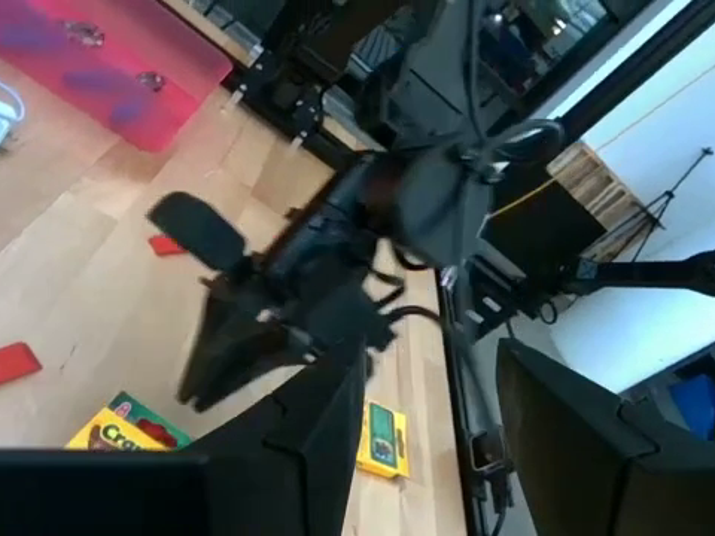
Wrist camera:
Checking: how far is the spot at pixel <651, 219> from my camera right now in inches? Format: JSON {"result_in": 139.1}
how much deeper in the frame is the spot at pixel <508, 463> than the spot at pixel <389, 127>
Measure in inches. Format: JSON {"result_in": 8.0}
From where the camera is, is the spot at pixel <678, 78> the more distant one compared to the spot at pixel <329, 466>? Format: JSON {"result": true}
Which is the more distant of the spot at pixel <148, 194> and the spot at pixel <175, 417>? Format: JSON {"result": "spot at pixel <148, 194>"}
